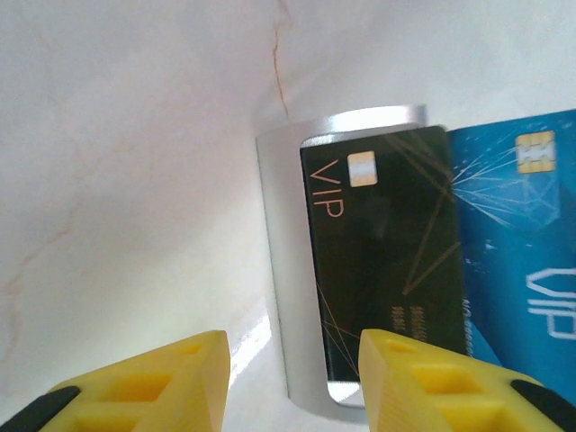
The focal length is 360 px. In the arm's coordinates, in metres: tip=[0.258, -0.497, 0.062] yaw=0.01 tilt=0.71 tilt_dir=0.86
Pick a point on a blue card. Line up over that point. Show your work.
Blue card: at (522, 253)
Spot straight below the gripper: (235, 315)
Offset right in the picture ≈ 0.063 m
Offset up in the picture ≈ 0.023 m
Picture right, in the arm's axes = (cos(yaw), sin(yaw)) = (cos(0.01), sin(0.01)) = (1.000, 0.010)
Picture up, in the arm's axes = (-sin(yaw), cos(yaw)) = (-0.010, 1.000)
Move = offset right × picture right + offset up × picture up = 0.063 × (1.000, 0.010) + 0.023 × (-0.010, 1.000) = (0.063, 0.024) m
New position = tip + move = (0.258, -0.497) + (0.063, 0.024) = (0.321, -0.473) m
Length of the move = √(0.063² + 0.024²) = 0.067 m
Lined up before the move (within 0.02 m)? 0.067 ≥ 0.02, so no
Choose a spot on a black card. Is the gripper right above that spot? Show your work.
Black card: at (382, 261)
Spot straight below the gripper: (235, 315)
Offset right in the picture ≈ 0.036 m
Offset up in the picture ≈ 0.021 m
Picture right, in the arm's axes = (cos(yaw), sin(yaw)) = (cos(0.01), sin(0.01)) = (1.000, 0.010)
Picture up, in the arm's axes = (-sin(yaw), cos(yaw)) = (-0.010, 1.000)
Move = offset right × picture right + offset up × picture up = 0.036 × (1.000, 0.010) + 0.021 × (-0.010, 1.000) = (0.036, 0.021) m
New position = tip + move = (0.258, -0.497) + (0.036, 0.021) = (0.294, -0.476) m
Length of the move = √(0.036² + 0.021²) = 0.042 m
Lined up (within 0.02 m)? 0.042 ≥ 0.02, so no
